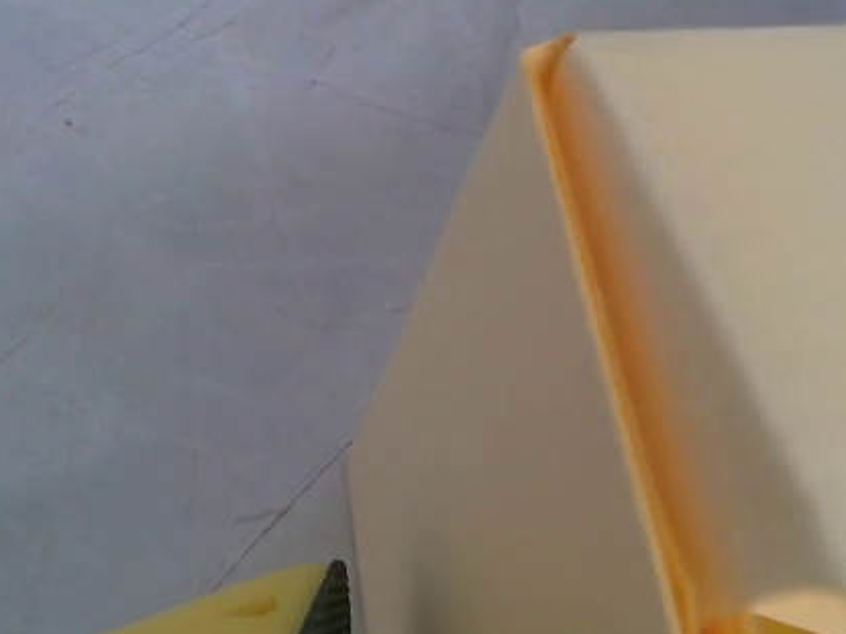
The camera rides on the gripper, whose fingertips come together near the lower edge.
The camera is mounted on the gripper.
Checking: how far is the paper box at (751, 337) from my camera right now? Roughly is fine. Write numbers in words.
two inches
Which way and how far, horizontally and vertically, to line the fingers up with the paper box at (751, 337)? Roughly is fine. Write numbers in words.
right by one inch / up by two inches
